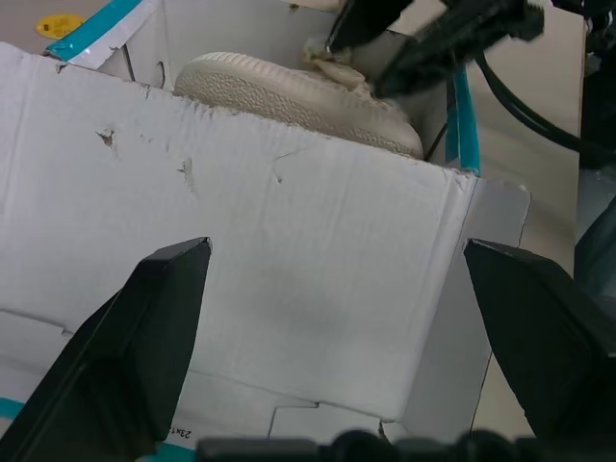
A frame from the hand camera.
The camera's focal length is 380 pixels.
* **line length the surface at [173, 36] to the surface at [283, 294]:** 0.23 m
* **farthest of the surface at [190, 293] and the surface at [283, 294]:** the surface at [283, 294]
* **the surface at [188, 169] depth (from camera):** 0.18 m
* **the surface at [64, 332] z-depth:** 0.19 m
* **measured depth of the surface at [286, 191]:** 0.18 m
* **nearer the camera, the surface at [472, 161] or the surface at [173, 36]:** the surface at [472, 161]
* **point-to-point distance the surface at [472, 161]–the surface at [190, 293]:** 0.16 m
